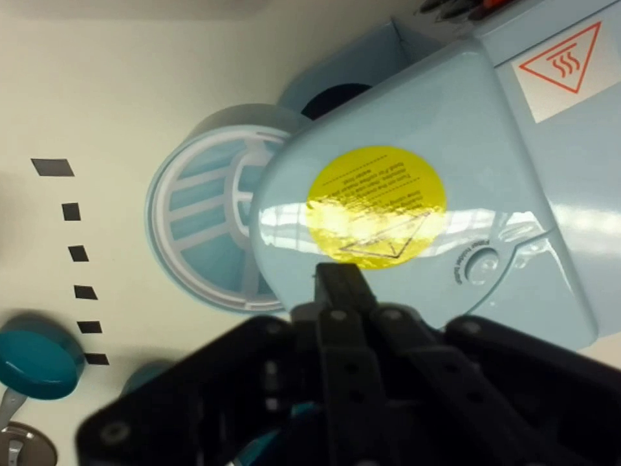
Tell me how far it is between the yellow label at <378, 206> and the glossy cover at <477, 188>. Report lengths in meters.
0.04m
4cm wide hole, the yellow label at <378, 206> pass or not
no
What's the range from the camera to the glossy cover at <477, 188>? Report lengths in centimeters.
21cm
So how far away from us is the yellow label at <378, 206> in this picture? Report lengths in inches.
9in
